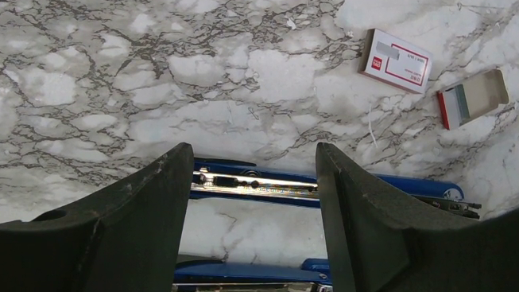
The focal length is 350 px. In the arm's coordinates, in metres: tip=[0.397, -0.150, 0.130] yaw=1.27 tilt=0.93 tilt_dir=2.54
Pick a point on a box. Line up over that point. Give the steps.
Box: at (396, 62)
Where the gripper would land: (205, 132)
Offset right in the picture ≈ 0.165 m
Offset up in the picture ≈ 0.058 m
Picture right, in the arm's axes = (cos(yaw), sin(yaw)) = (cos(1.27), sin(1.27)) = (0.296, 0.955)
Picture up, in the arm's axes = (-sin(yaw), cos(yaw)) = (-0.955, 0.296)
Move = offset right × picture right + offset up × picture up = 0.165 × (0.296, 0.955) + 0.058 × (-0.955, 0.296) = (-0.007, 0.175) m
New position = tip + move = (0.397, -0.150) + (-0.007, 0.175) = (0.390, 0.025) m
Distance to move = √((-0.007)² + 0.175²) = 0.175 m
Already lined up (within 0.02 m)? 0.175 ≥ 0.02, so no
